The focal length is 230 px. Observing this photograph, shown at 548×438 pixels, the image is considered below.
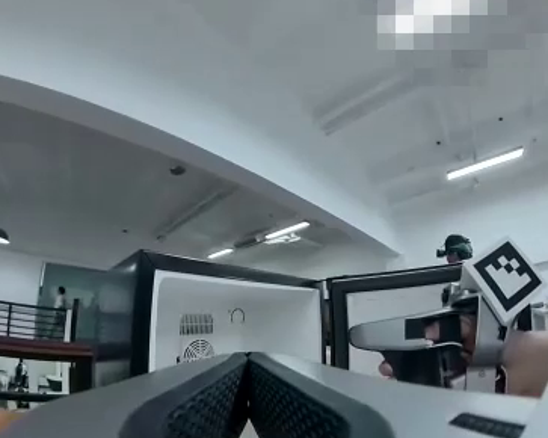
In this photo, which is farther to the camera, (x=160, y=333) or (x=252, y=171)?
(x=252, y=171)

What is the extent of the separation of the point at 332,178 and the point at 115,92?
97.62 inches

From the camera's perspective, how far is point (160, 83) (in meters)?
1.341

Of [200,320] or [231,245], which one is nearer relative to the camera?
[200,320]

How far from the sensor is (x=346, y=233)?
3.146 meters

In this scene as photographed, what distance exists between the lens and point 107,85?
3.407 ft

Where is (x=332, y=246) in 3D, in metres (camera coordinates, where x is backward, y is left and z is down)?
(-5.331, -1.400, 0.647)

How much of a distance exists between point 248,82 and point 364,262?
164.10 inches

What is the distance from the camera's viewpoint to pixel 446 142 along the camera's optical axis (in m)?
3.287

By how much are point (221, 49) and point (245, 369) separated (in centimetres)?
263.3

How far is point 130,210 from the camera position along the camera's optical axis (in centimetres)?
360.7

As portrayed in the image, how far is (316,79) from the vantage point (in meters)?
2.558

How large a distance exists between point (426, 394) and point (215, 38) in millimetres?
2734

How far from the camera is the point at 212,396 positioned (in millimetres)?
68

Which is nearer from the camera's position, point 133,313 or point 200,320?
point 133,313

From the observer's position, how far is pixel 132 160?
2593 millimetres

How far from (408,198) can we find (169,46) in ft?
16.207

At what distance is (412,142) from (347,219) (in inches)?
71.87

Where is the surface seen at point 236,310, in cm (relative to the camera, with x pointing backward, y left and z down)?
(-56.0, 9.6, 24.0)

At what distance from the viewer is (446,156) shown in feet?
11.696

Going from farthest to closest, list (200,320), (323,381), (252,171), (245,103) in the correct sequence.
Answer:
1. (245,103)
2. (252,171)
3. (200,320)
4. (323,381)

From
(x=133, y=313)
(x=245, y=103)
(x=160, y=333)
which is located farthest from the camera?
(x=245, y=103)

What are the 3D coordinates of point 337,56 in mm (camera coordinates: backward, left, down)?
(-2299, -739, -1825)
